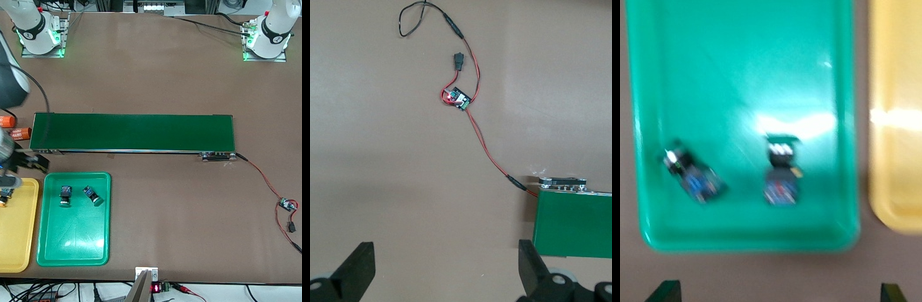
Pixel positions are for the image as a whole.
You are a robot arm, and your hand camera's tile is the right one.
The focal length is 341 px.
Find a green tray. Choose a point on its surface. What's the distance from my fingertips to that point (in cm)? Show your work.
Where the fingertips would meet: at (784, 292), depth ≈ 16.4 cm
Green tray: at (743, 35), depth ≈ 39.6 cm
Forward = object depth - fingertip depth = 39.6 - 16.4 = 23.2 cm
Right of the fingertips ≈ -6.3 cm
Down from the fingertips ≈ -21.5 cm
Distance = sqrt(forward^2 + right^2 + down^2) = sqrt(23.2^2 + (-6.3)^2 + (-21.5)^2) = 32.3 cm
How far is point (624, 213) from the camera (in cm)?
42.0
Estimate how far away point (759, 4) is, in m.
0.392
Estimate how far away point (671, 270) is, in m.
0.421
